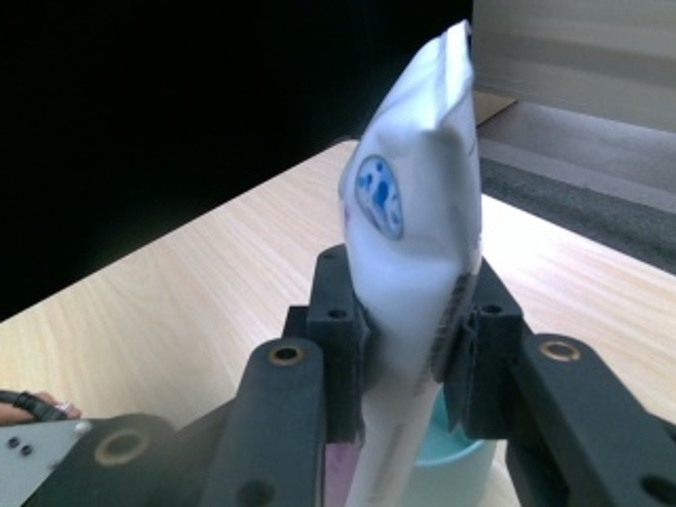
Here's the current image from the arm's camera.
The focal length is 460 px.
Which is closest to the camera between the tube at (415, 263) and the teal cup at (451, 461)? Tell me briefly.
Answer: Should be the tube.
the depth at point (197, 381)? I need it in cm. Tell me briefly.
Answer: Looks like 40.0 cm.
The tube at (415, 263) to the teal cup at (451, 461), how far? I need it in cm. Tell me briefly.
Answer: Around 16.4 cm.
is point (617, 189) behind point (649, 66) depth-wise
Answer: yep
